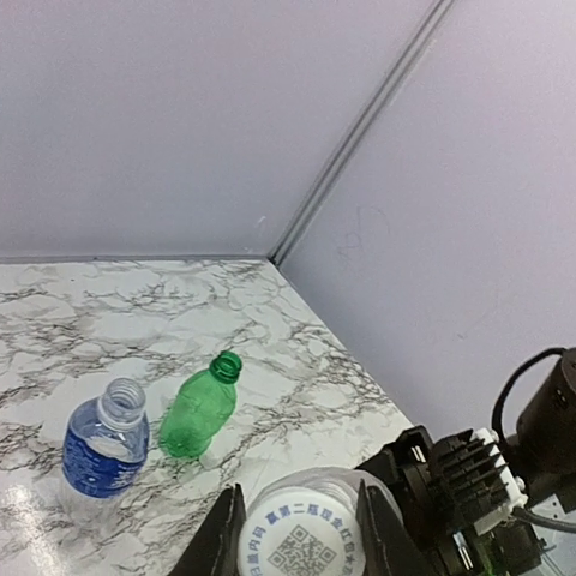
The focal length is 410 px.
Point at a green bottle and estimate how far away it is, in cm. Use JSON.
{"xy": [203, 405], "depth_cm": 38.8}
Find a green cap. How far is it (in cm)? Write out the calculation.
Position in the image: (227, 365)
Edges: (216, 378), (238, 356)
Size in pixels = √((238 − 216)² + (378 − 356)²) = 31 px
True size ≈ 3.1 cm
Distance from the camera = focal length × true size ÷ size in pixels = 410 × 3.1 ÷ 31 = 41.0 cm
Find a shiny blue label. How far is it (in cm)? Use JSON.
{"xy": [96, 474], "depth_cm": 24.3}
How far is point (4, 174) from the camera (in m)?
0.43
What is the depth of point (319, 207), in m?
0.93
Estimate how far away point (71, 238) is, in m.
0.59
